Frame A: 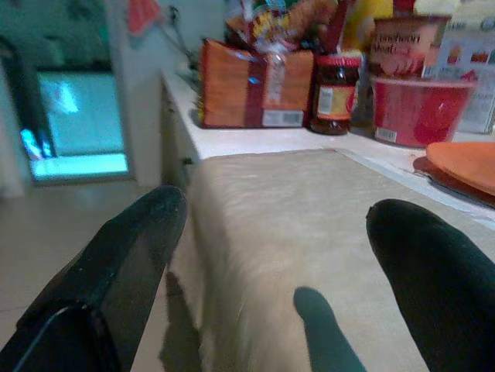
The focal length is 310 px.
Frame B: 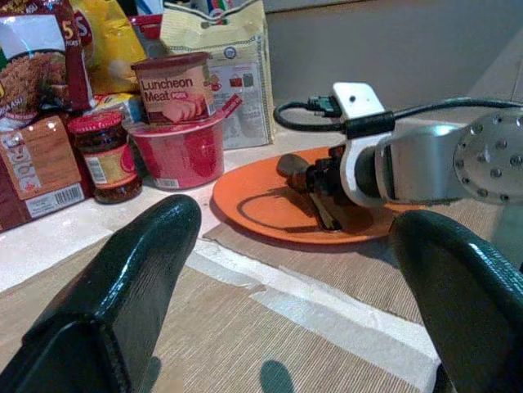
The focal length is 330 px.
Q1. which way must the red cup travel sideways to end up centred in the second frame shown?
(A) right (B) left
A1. A

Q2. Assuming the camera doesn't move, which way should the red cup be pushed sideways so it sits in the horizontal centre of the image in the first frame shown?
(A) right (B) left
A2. B

